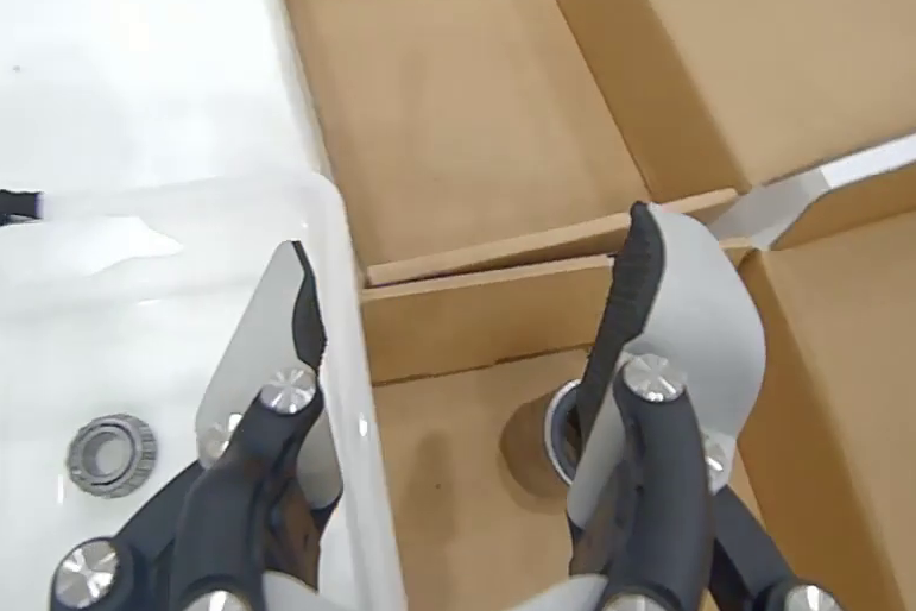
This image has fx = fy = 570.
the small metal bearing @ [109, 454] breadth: 39 millimeters
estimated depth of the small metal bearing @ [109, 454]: 266 millimeters
